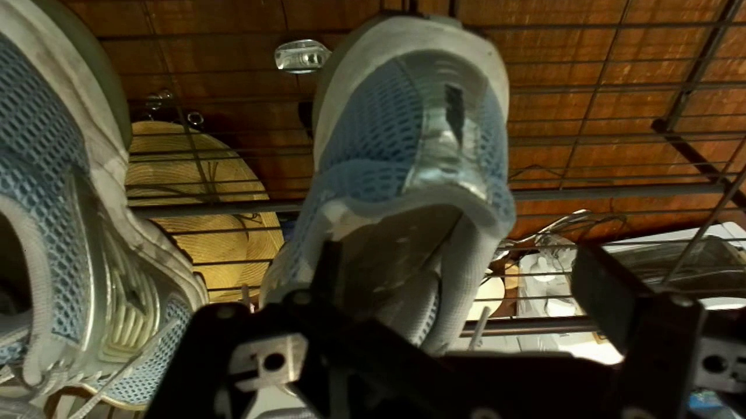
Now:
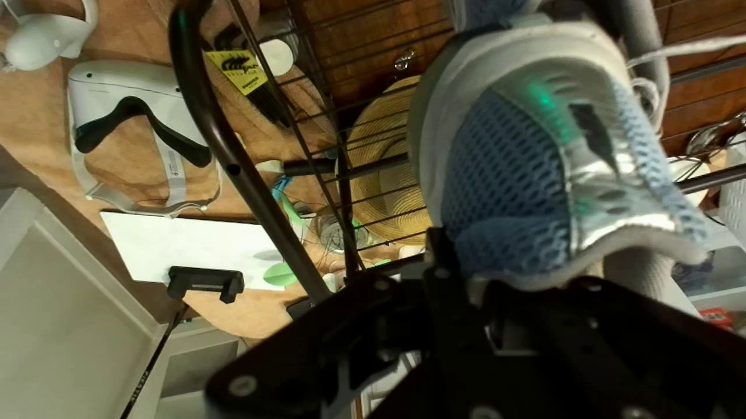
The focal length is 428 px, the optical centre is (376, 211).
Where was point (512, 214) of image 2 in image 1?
moved
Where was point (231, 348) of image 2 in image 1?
hidden
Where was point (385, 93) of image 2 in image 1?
hidden
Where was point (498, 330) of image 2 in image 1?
on the gripper
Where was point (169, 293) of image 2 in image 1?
out of view
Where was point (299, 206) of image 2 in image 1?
hidden
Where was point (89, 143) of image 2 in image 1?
out of view
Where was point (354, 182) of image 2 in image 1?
hidden
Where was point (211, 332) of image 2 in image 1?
hidden
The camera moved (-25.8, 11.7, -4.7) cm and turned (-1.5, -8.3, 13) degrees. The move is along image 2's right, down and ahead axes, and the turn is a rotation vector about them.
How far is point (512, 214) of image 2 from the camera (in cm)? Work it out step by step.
Match in image 1: it moved, so can't triangulate
Estimated depth ≈ 12.1 cm
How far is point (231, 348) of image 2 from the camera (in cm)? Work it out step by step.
Match in image 1: hidden, so can't triangulate
Estimated depth ≈ 217.4 cm
